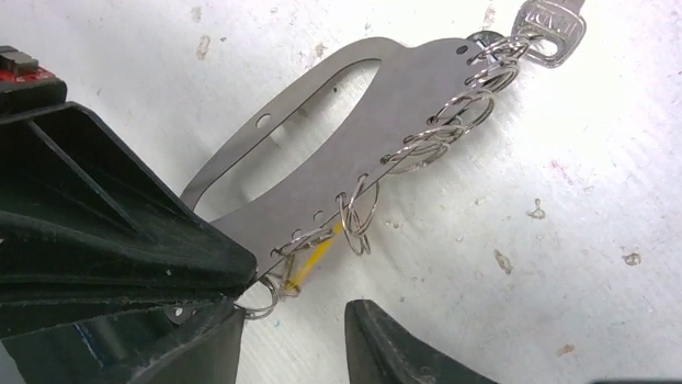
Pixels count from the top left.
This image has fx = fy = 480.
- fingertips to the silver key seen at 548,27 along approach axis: 4 in
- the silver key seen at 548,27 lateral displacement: right by 4 in
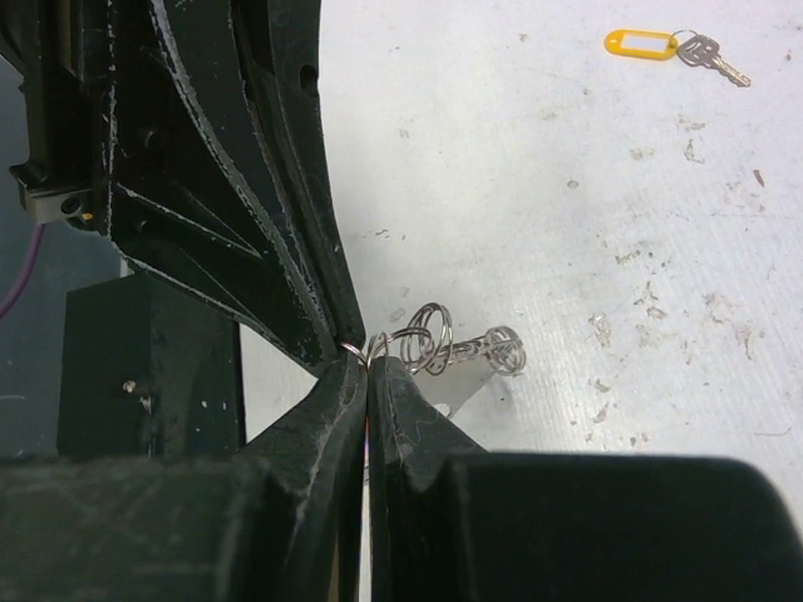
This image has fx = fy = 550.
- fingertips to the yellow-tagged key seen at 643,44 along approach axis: 12 in
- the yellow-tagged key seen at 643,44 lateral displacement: right by 8 in
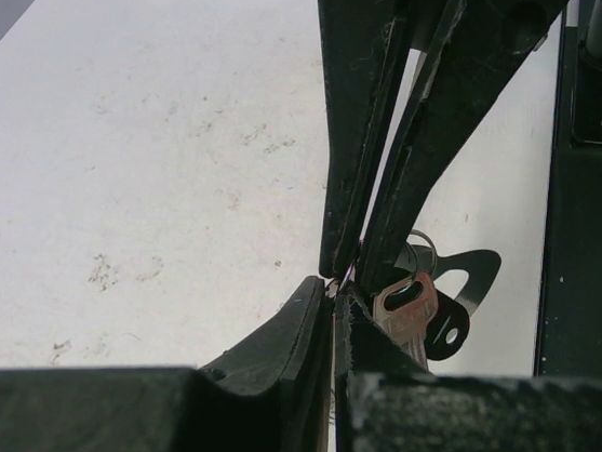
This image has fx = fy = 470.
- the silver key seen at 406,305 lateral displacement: right by 1 in
